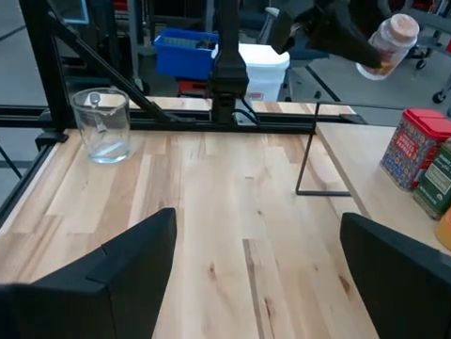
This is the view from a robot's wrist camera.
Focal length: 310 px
> how far ahead of the gripper tips is the cork lid at (404, 27) along its axis
Answer in inches.
9.2 inches.
> Is the cork lid at (404, 27) located at the right of the gripper, in this picture? Answer yes or no.
Yes.
> If I want the jaws centered on the cork lid at (404, 27) vertically in the wrist view, how far up or down do I go (inches)?
Up: 3.3 inches.
